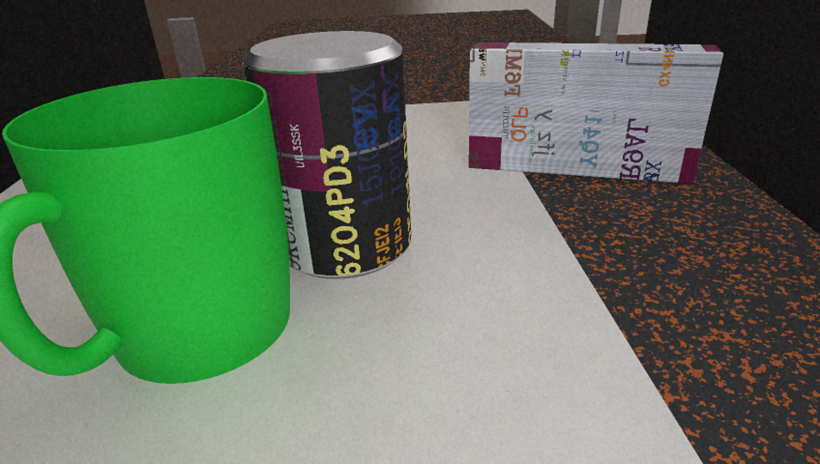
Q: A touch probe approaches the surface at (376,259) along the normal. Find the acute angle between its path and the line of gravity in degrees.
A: 90
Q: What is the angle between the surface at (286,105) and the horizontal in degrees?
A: 90
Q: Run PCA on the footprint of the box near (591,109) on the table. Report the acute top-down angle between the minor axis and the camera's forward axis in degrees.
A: 16
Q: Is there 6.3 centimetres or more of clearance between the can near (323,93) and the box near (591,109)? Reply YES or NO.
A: YES
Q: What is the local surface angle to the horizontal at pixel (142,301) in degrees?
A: 87
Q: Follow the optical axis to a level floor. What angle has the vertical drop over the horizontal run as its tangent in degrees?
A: 29
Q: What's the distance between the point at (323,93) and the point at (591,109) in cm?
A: 19.9
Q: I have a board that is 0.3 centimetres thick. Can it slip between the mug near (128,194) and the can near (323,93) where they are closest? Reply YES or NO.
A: YES
